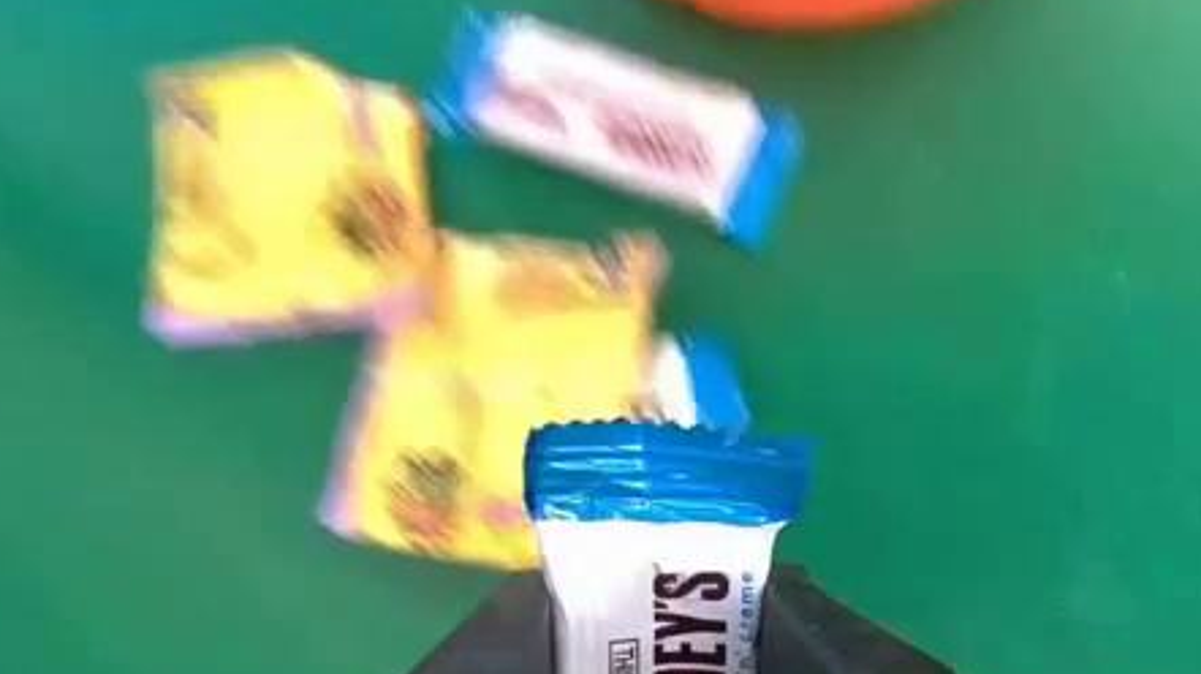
Along the camera's viewing axis, the yellow packet located at (297, 243) is 23.6 cm out.
The longest visible dimension of the white-with-blue packet located at (664, 131) is 9.8 cm.
A gripper closing on the white-with-blue packet located at (664, 131) needs an opening of about 3.4 cm.
